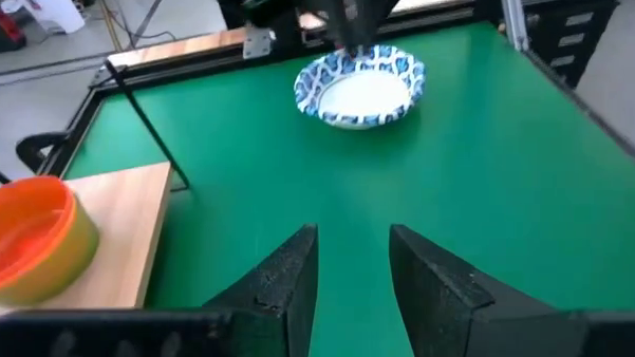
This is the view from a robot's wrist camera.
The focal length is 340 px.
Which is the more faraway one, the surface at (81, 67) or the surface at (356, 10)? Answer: The surface at (81, 67).
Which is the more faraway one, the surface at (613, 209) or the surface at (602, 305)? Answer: The surface at (613, 209).
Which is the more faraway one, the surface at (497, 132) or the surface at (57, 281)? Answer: The surface at (497, 132).
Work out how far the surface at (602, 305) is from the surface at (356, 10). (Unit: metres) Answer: Approx. 0.311 m.
